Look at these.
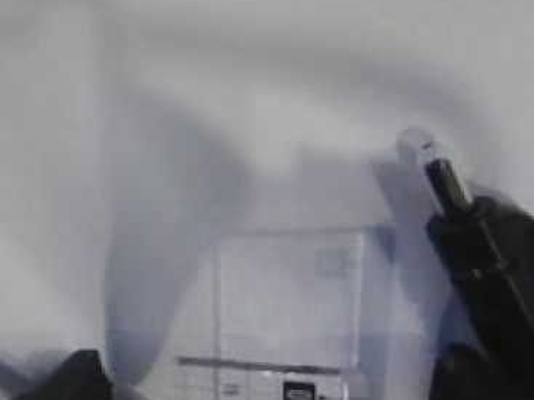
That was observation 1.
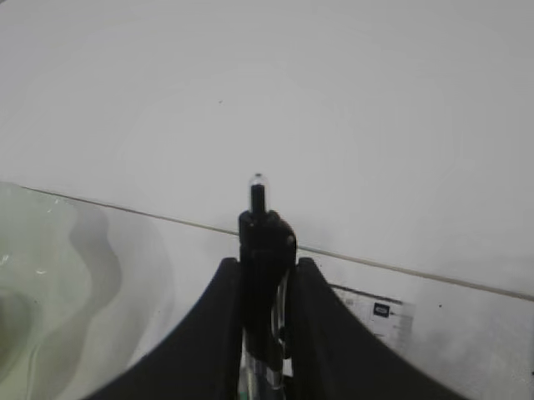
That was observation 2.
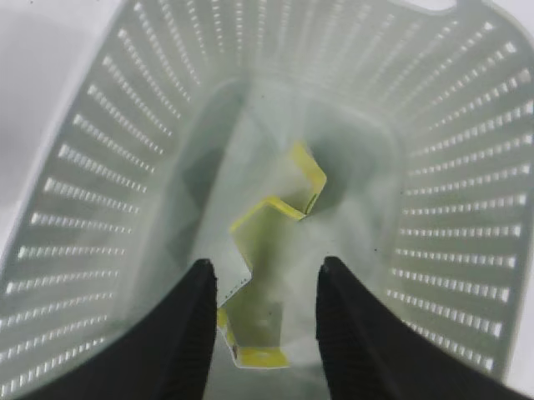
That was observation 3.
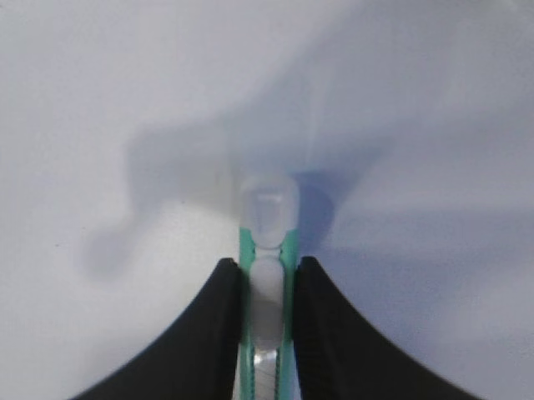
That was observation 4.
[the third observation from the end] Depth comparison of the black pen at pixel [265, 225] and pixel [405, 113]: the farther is pixel [405, 113].
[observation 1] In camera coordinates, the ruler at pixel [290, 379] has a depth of 10.6 cm.
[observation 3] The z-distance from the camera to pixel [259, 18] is 19.3 cm.
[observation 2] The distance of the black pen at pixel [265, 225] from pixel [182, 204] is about 26.6 cm.
